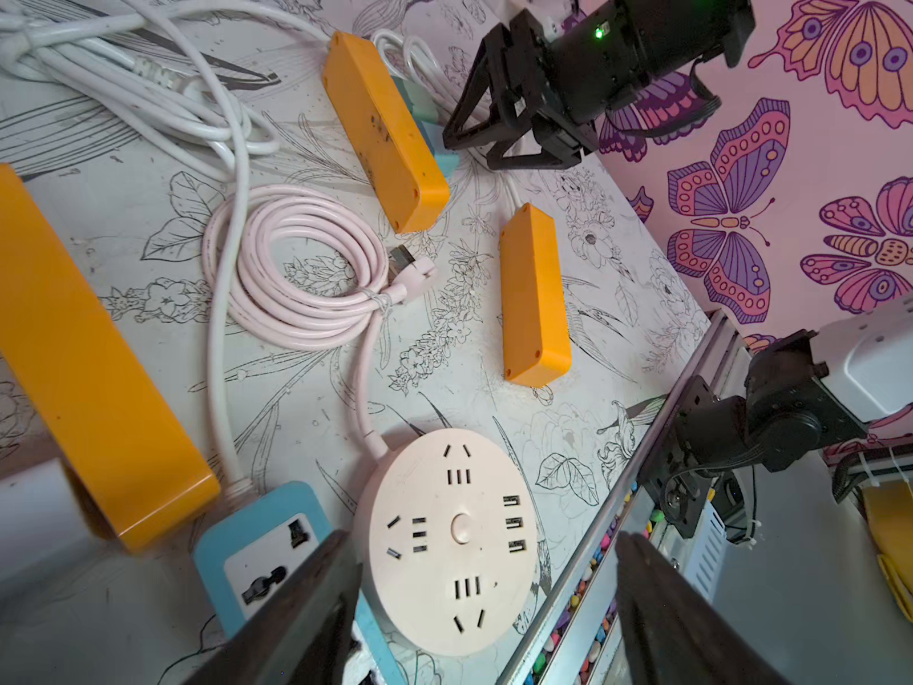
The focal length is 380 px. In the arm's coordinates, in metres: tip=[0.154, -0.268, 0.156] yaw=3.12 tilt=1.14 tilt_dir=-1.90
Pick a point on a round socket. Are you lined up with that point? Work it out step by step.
Round socket: at (452, 539)
Where the gripper would land if lowered straight down: (334, 579)
Offset right in the picture ~ 0.055 m
Offset up in the picture ~ 0.018 m
Picture right, in the arm's axes = (cos(yaw), sin(yaw)) = (cos(3.12), sin(3.12)) = (-1.000, 0.022)
Picture up, in the arm's axes = (-sin(yaw), cos(yaw)) = (-0.022, -1.000)
Move = offset right * picture right + offset up * picture up = 0.055 * (-1.000, 0.022) + 0.018 * (-0.022, -1.000) = (-0.055, -0.017) m
Goal = tip + move = (0.154, -0.268) + (-0.055, -0.017) = (0.099, -0.285) m
Length of the move = sqrt((-0.055)**2 + (-0.017)**2) = 0.058 m
Lined up (within 0.02 m)? 0.058 >= 0.02, so no
